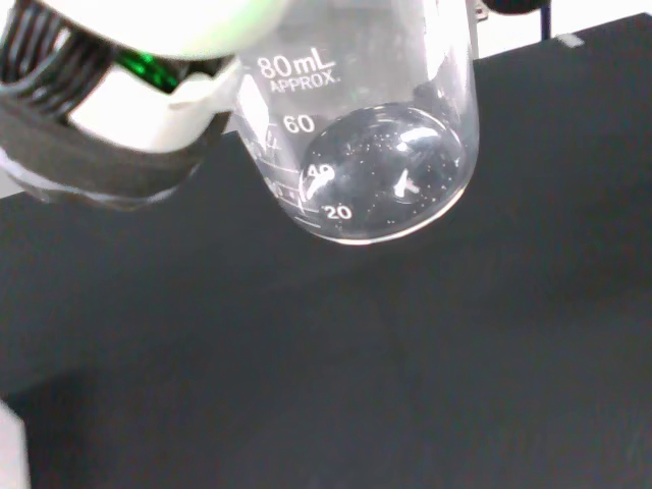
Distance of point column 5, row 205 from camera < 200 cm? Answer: Yes.
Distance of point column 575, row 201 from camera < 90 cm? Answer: Yes.
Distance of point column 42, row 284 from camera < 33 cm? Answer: No.
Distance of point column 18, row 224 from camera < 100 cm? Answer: Yes.
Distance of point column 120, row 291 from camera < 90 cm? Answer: Yes.
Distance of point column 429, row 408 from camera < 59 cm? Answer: Yes.
